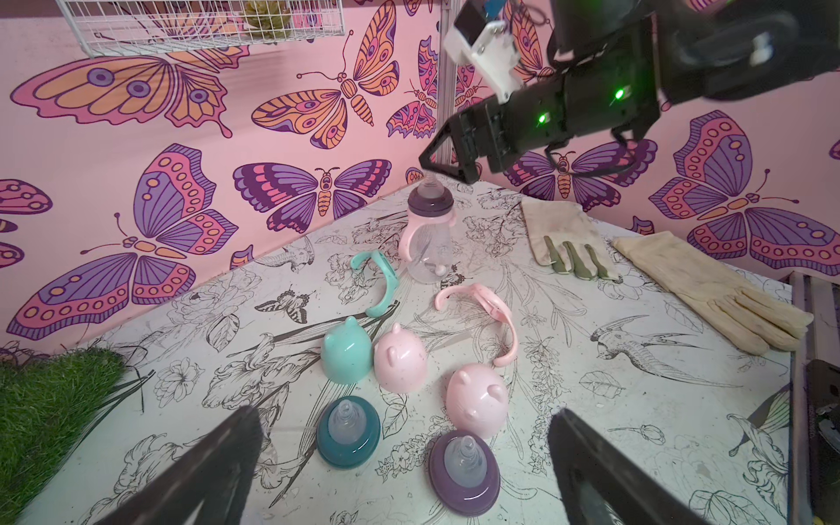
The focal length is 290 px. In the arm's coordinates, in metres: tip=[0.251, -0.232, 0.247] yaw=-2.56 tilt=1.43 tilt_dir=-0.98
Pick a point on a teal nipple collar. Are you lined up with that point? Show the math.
Teal nipple collar: pixel (348, 431)
Going straight down, the gripper lands: below the image
Error right in the image ~ -0.066 m
Error up in the image ~ 0.100 m
Image right, in the arm's axes = (cos(yaw), sin(yaw)) = (cos(-2.56), sin(-2.56)) = (-0.836, -0.549)
Image up, in the arm's axes = (-sin(yaw), cos(yaw)) = (0.549, -0.836)
Move = error right * image right + error up * image up = -0.066 * (-0.836, -0.549) + 0.100 * (0.549, -0.836) = (0.110, -0.047) m
New position = tip + move = (0.251, -0.232) + (0.110, -0.047) = (0.361, -0.279) m
Length of the move = sqrt(0.110**2 + (-0.047)**2) = 0.120 m
Lined up (within 0.02 m)? 0.120 >= 0.02, so no
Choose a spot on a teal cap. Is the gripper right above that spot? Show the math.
Teal cap: pixel (347, 354)
Going straight down, the gripper lands: below the image
Error right in the image ~ -0.079 m
Error up in the image ~ 0.179 m
Image right, in the arm's axes = (cos(yaw), sin(yaw)) = (cos(-2.56), sin(-2.56)) = (-0.836, -0.549)
Image up, in the arm's axes = (-sin(yaw), cos(yaw)) = (0.549, -0.836)
Move = error right * image right + error up * image up = -0.079 * (-0.836, -0.549) + 0.179 * (0.549, -0.836) = (0.164, -0.106) m
New position = tip + move = (0.251, -0.232) + (0.164, -0.106) = (0.415, -0.338) m
Length of the move = sqrt(0.164**2 + (-0.106)**2) = 0.195 m
Lined up (within 0.02 m)? 0.195 >= 0.02, so no
